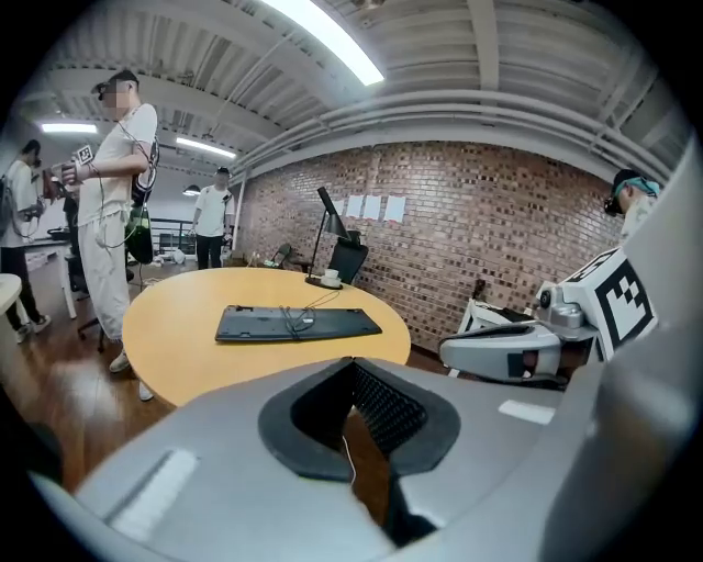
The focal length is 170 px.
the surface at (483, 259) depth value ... 135.2 centimeters
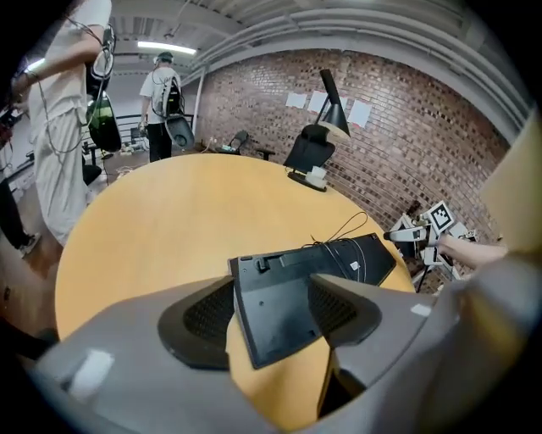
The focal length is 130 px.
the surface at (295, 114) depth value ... 156.6 centimeters
